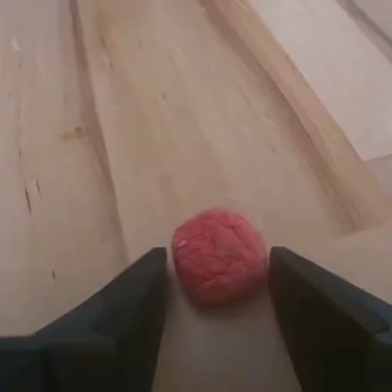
fingertip-to-small red berry near (204, 273) distance	16 mm
